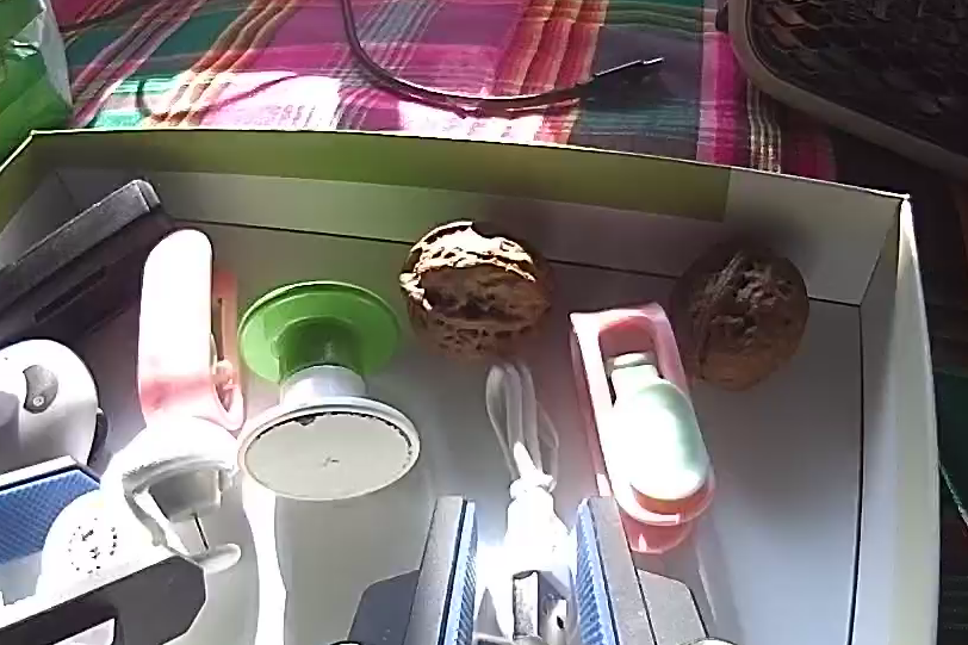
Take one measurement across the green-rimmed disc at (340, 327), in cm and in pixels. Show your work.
True span ≈ 3.2 cm
Opposite edges: (239, 337), (399, 322)
Span in pixels = √((399 - 239)² + (337 - 322)²) = 161 px
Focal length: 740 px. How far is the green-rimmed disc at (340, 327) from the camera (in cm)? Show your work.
Distance = focal length × true span / span in pixels = 740 × 3.2 / 161 = 14.7 cm
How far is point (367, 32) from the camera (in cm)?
25.9
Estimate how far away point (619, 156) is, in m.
0.146
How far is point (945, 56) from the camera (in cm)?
15.3
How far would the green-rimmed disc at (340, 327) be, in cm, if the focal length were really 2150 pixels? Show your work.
Distance = focal length × true span / span in pixels = 2150 × 3.2 / 161 = 42.7 cm
